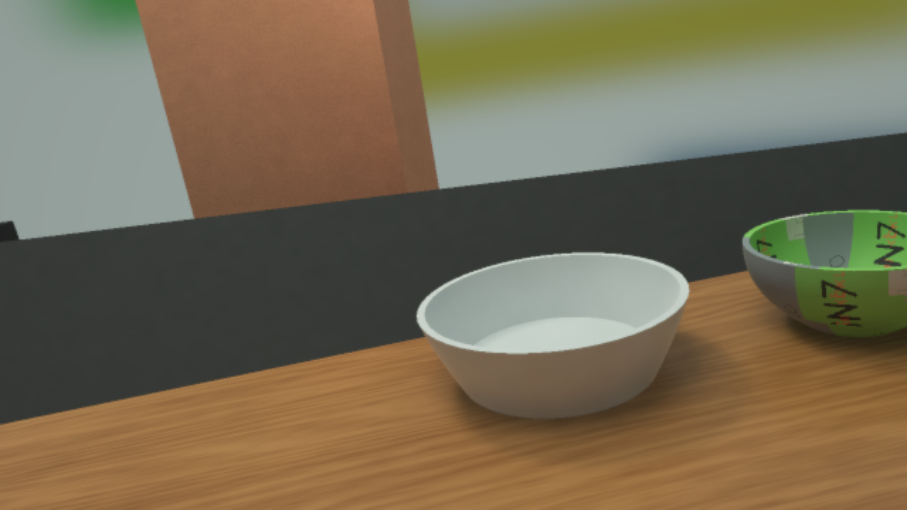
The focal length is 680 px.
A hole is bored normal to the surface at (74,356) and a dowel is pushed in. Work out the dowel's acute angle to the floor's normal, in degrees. 0
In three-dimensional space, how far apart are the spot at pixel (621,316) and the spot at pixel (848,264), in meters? 0.110
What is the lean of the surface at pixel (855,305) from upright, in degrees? 23
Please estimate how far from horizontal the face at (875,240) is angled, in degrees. 72
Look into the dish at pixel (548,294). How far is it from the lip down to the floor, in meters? 0.028
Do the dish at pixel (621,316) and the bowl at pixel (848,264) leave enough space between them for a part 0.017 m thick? yep
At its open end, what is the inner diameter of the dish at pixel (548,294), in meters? 0.106
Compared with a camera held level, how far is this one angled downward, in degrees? 16
